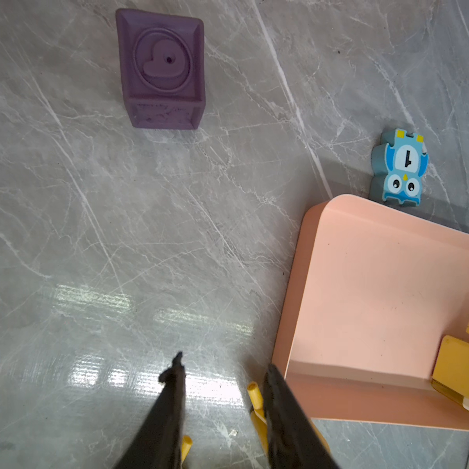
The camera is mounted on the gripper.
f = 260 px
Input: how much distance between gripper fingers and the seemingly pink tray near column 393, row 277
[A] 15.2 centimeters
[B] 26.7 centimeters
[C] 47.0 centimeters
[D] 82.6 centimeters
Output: B
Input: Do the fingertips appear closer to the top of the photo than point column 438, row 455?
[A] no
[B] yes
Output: B
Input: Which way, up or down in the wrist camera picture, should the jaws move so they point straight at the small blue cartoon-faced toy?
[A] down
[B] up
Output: B
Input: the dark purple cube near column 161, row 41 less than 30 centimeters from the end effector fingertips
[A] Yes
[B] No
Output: A
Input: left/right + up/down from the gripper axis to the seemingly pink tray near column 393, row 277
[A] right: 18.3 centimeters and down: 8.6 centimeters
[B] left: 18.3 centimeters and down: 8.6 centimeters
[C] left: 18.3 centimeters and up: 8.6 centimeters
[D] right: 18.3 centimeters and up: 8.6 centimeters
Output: A
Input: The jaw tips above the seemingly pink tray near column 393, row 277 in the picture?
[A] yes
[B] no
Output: B
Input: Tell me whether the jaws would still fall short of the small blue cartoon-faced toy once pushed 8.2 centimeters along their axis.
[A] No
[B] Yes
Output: B
